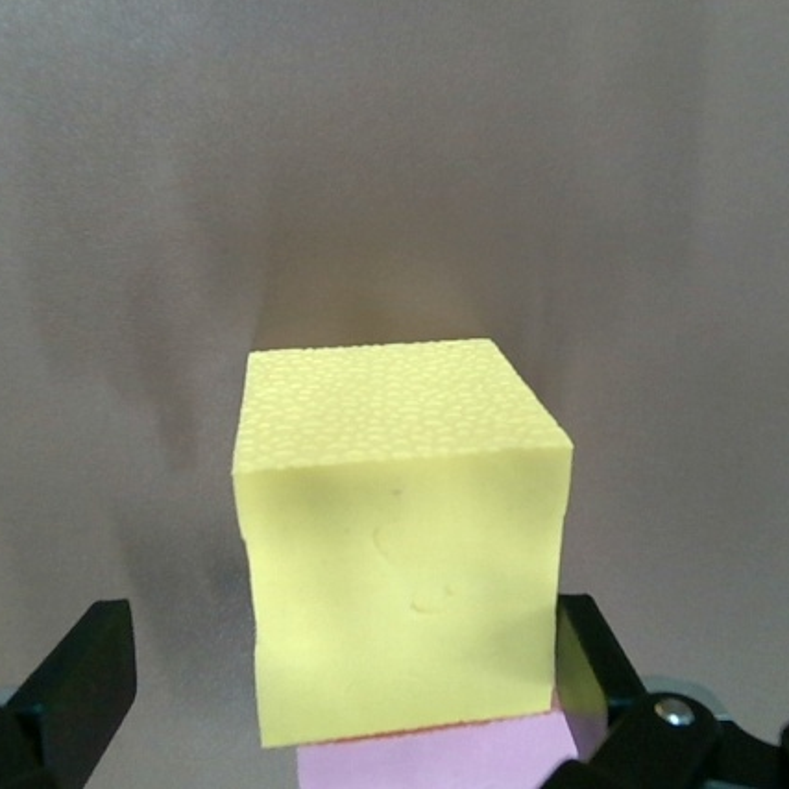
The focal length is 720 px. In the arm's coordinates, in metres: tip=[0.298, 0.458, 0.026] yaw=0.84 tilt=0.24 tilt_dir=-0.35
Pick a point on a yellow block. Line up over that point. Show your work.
Yellow block: at (398, 533)
Spot straight below the gripper: (345, 608)
Gap right in the picture ≈ 0.009 m
Gap up in the picture ≈ 0.039 m
Picture right, in the arm's axes = (cos(yaw), sin(yaw)) = (cos(0.84), sin(0.84)) = (0.667, 0.745)
Picture up, in the arm's axes = (-sin(yaw), cos(yaw)) = (-0.745, 0.667)
Move = gap right · picture right + gap up · picture up = 0.009 · (0.667, 0.745) + 0.039 · (-0.745, 0.667) = (-0.023, 0.033) m
Goal = tip + move = (0.298, 0.458) + (-0.023, 0.033) = (0.275, 0.491) m
Length of the move = √((-0.023)² + 0.033²) = 0.040 m
Lined up to begin with (within 0.02 m)? 0.040 ≥ 0.02, so no
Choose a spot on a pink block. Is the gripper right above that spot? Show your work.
Pink block: at (435, 762)
Spot straight below the gripper: (345, 608)
Gap right in the picture ≈ 0.017 m
Gap up in the picture ≈ -0.024 m
Picture right, in the arm's axes = (cos(yaw), sin(yaw)) = (cos(0.84), sin(0.84)) = (0.667, 0.745)
Picture up, in the arm's axes = (-sin(yaw), cos(yaw)) = (-0.745, 0.667)
Move = gap right · picture right + gap up · picture up = 0.017 · (0.667, 0.745) + (-0.024) · (-0.745, 0.667) = (0.029, -0.003) m
Goal = tip + move = (0.298, 0.458) + (0.029, -0.003) = (0.327, 0.455) m
Length of the move = √(0.029² + (-0.003)²) = 0.029 m
Lined up (within 0.02 m)? 0.029 ≥ 0.02, so no
